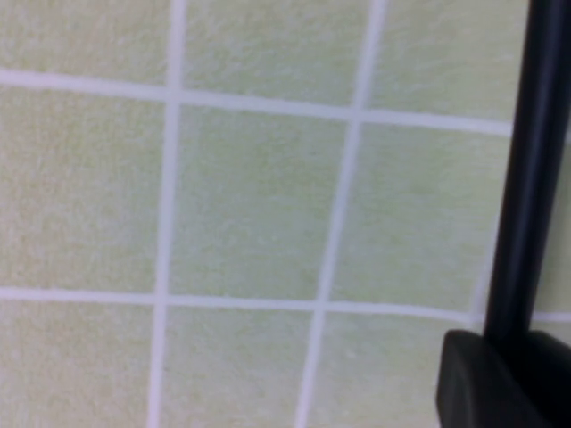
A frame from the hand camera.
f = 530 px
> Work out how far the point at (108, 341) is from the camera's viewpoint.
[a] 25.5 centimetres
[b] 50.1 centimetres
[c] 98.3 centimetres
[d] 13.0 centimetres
d
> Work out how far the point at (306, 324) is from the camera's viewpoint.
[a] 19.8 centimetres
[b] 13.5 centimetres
b
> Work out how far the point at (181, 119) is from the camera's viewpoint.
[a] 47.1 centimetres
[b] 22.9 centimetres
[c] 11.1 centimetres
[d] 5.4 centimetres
c
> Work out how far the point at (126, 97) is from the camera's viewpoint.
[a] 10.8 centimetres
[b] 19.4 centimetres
a
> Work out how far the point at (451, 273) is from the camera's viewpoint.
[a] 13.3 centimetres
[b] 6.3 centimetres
a
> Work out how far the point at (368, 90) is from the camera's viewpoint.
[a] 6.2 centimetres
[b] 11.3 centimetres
b
